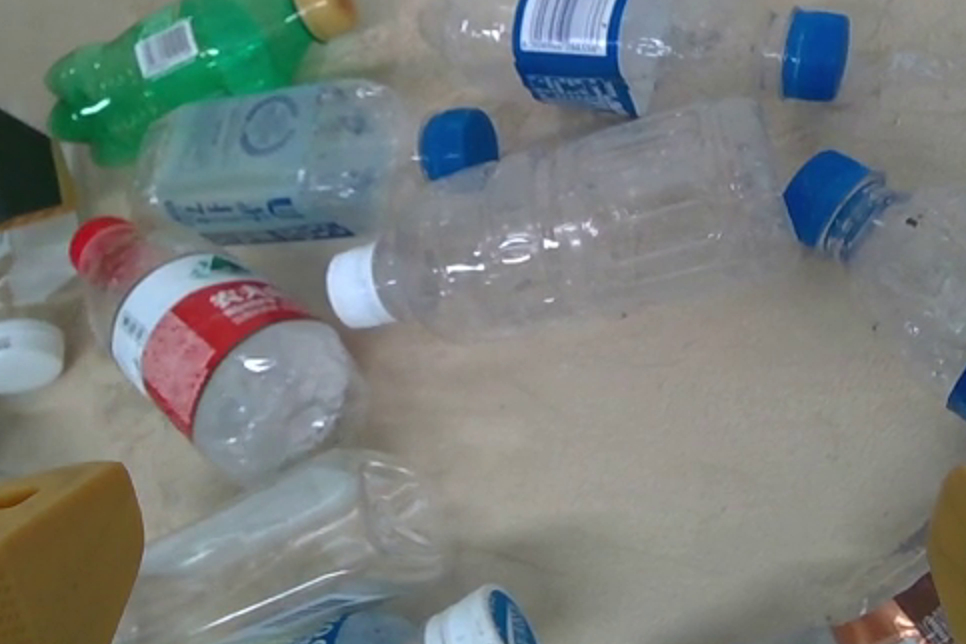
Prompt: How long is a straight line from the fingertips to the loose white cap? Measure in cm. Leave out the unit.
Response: 34.8

